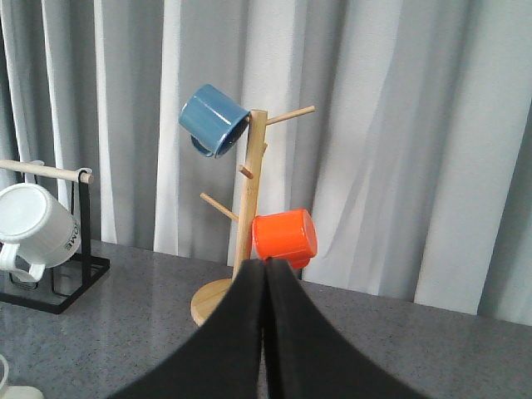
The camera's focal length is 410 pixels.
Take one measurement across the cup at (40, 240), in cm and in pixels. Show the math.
True size: about 12.2 cm
Edges: (40, 186), (40, 278)
Size in pixels = 278 - 186 = 92 px
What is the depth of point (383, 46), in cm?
54.8
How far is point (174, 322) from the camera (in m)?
0.561
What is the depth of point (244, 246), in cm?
56.5
